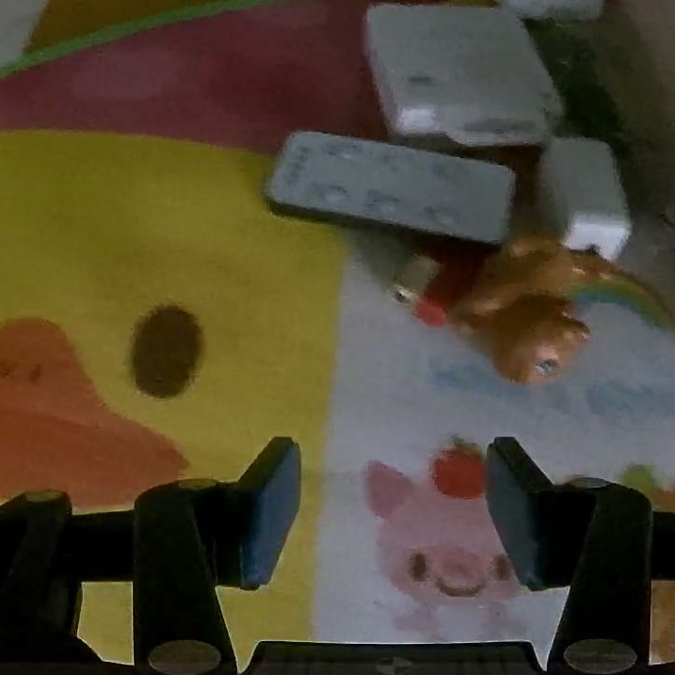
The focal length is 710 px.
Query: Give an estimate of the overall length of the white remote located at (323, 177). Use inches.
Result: 3.3 in.
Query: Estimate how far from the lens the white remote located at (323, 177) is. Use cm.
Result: 24.4 cm.
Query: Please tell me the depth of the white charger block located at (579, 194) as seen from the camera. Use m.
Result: 0.233 m.
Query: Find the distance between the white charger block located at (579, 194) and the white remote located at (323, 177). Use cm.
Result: 8.9 cm.
